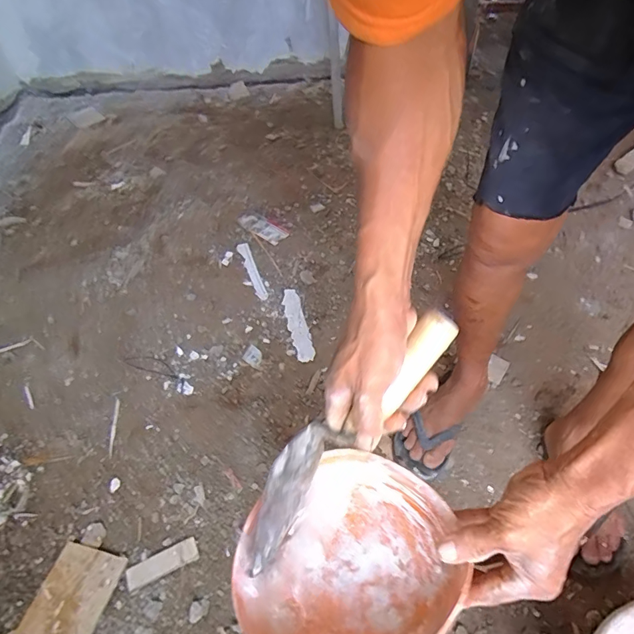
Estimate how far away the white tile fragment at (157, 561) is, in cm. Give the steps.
Endpoints: (126, 582), (197, 546)
Actual span ≈ 13.8 cm
Span in the image = sqrt((197 - 126)^2 + (582 - 546)^2) = 80 px
Focal length ≈ 430 px
Distance from the camera = focal length * actual span / span in the image = 430 * 13.8 / 80 = 74.2 cm
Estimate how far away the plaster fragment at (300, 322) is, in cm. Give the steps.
Endpoints: (286, 289), (308, 362)
Actual span ≈ 19.5 cm
Span in the image = sqrt((308 - 286)^2 + (362 - 289)^2) = 76 px
Distance from the camera = focal length * actual span / span in the image = 430 * 19.5 / 76 = 110.3 cm
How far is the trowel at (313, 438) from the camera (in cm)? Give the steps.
Endpoints: (454, 321), (248, 569)
Actual span ≈ 30.4 cm
Span in the image = sqrt((454 - 248)^2 + (569 - 321)^2) = 322 px
Distance from the camera = focal length * actual span / span in the image = 430 * 30.4 / 322 = 40.6 cm
